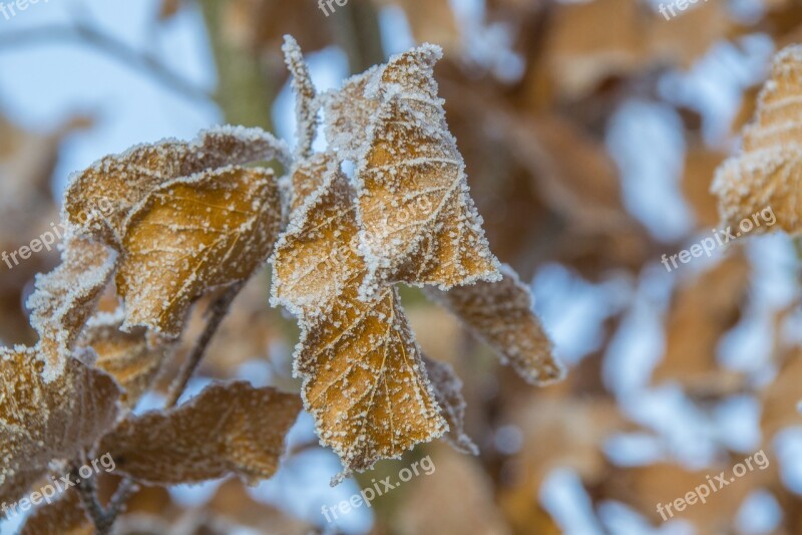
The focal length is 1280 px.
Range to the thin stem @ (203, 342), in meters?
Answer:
It's roughly 0.280 meters from the lens.
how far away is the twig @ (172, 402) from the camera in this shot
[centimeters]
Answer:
The camera is 29.6 centimeters from the twig @ (172, 402).
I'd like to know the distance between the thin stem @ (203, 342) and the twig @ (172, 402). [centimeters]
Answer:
Best guess: 2.3 centimeters.
